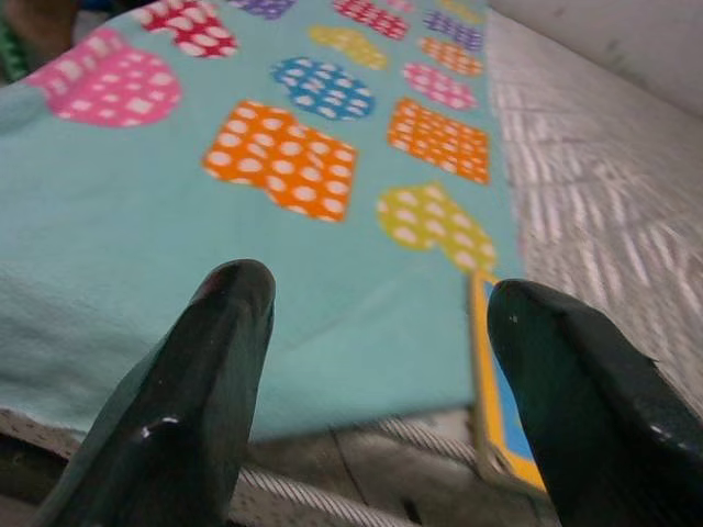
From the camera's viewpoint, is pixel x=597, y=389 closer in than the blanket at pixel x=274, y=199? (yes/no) yes
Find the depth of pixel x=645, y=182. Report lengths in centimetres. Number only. 73.8
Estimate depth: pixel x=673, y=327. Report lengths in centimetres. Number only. 46.7
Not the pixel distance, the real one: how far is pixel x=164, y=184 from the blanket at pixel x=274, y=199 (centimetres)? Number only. 8.2
